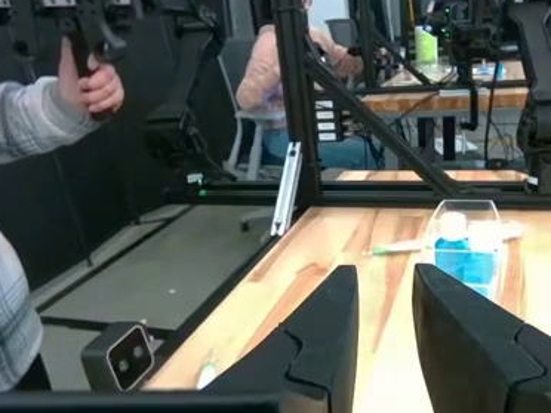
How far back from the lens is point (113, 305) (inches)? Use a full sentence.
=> From where the picture was taken, point (113, 305) is about 91.7 inches away.
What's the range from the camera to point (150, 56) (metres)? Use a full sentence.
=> Relative to the camera, point (150, 56) sits at a depth of 3.322 metres.
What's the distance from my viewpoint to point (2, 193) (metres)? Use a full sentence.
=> The camera sees point (2, 193) at a depth of 2.397 metres.
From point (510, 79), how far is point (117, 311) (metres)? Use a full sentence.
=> The 3D distance between point (510, 79) and point (117, 311) comes to 1.881 metres.
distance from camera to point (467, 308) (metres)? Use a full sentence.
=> Point (467, 308) sits 0.080 metres from the camera.
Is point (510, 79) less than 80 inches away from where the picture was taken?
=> yes
